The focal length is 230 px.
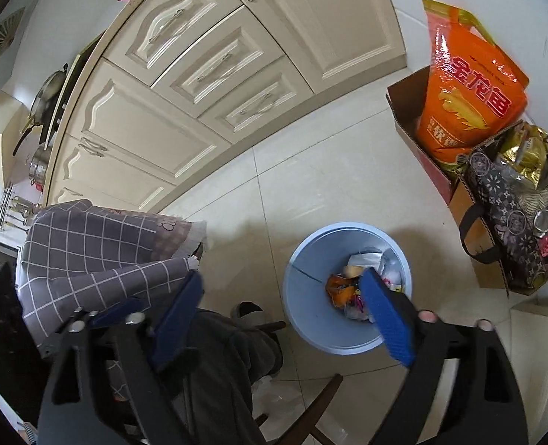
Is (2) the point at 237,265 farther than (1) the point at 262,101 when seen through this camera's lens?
Yes

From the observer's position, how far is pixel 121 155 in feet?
2.700

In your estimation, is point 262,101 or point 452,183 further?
point 262,101

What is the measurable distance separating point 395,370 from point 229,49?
1064mm

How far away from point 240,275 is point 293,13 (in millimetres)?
921

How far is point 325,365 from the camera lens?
23.66 inches

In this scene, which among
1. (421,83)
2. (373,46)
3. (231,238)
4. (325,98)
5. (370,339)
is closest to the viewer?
(370,339)

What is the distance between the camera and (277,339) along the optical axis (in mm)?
709

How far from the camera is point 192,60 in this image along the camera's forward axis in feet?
1.780

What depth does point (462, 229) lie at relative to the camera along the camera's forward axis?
25.0cm

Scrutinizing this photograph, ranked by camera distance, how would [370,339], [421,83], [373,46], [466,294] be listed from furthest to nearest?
1. [373,46]
2. [421,83]
3. [466,294]
4. [370,339]

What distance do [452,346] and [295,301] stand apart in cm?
42.4

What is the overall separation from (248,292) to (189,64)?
0.812 meters

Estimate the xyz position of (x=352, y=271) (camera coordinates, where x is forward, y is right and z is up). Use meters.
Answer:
(0.568, 0.204, -0.129)

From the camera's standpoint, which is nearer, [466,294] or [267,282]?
[466,294]

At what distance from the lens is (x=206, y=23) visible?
43.9 cm

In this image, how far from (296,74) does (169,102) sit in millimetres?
456

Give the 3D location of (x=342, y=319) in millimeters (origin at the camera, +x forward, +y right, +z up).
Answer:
(547, 177, -257)

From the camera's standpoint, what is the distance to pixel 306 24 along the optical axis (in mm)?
489

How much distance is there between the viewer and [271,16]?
0.455 metres

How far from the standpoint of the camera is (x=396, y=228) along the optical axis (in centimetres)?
59.5

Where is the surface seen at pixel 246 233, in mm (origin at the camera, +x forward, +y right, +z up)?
(898, -109, -42)

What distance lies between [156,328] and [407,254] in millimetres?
646
